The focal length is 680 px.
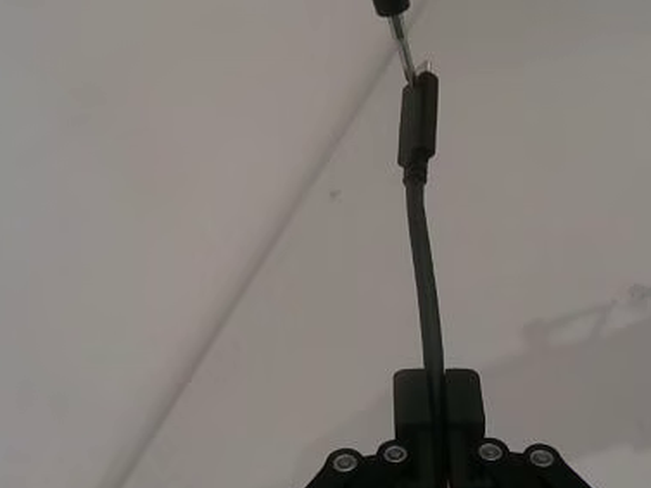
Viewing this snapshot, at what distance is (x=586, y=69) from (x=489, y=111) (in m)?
0.090

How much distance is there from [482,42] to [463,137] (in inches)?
7.61

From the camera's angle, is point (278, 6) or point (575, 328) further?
point (278, 6)

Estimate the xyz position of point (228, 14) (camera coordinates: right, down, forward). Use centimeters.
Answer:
(-8.1, -19.7, 61.8)

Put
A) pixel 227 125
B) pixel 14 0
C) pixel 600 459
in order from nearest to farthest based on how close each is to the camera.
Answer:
pixel 600 459, pixel 14 0, pixel 227 125

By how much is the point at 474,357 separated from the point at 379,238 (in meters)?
0.171

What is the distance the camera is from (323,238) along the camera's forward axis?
558 mm

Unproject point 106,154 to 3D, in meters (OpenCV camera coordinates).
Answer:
(-0.153, -0.062, 0.509)

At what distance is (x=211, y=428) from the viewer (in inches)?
17.28

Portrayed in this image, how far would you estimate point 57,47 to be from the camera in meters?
0.494

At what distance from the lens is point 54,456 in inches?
17.22

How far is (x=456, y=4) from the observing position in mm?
823

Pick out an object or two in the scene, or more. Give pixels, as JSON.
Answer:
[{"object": "data cable", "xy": [422, 250]}]

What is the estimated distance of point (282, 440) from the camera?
1.294ft

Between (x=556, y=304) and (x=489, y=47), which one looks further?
(x=489, y=47)

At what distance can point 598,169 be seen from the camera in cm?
44.7

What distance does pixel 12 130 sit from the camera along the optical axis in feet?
1.505

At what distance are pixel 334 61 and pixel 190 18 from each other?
189 millimetres
